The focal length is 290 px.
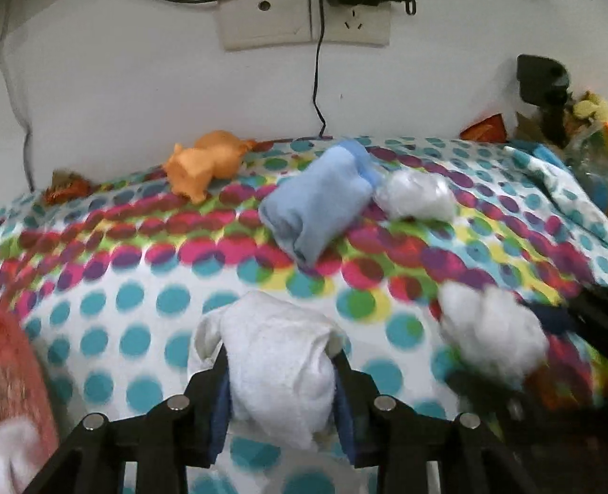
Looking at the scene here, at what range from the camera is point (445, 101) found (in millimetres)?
308

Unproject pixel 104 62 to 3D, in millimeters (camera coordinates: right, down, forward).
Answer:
(-193, -194, 196)

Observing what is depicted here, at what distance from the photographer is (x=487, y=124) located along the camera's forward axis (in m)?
0.319

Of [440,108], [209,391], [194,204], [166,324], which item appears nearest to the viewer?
[209,391]

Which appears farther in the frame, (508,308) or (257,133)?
(257,133)

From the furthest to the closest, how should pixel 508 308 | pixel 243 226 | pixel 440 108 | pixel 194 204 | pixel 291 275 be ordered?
1. pixel 440 108
2. pixel 194 204
3. pixel 243 226
4. pixel 291 275
5. pixel 508 308

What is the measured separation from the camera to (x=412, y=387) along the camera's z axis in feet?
0.440

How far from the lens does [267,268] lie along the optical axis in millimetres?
191

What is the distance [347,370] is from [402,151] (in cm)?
28.2

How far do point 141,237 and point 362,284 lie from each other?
177 millimetres

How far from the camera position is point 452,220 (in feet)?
0.739

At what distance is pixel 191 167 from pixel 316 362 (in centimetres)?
18.9

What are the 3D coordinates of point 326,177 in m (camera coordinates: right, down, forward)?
(0.015, -0.045, 0.183)

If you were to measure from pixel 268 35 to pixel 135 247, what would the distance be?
0.230 metres

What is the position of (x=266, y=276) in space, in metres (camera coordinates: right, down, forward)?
(-0.024, 0.019, 0.186)

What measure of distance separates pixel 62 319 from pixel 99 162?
204 mm

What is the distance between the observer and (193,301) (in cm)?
17.2

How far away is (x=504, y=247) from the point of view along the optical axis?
0.671ft

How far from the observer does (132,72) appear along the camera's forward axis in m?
0.216

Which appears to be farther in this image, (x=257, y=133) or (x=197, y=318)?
(x=257, y=133)

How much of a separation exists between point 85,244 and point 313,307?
0.689 ft

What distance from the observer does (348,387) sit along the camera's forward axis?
81 mm

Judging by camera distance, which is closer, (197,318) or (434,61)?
(197,318)
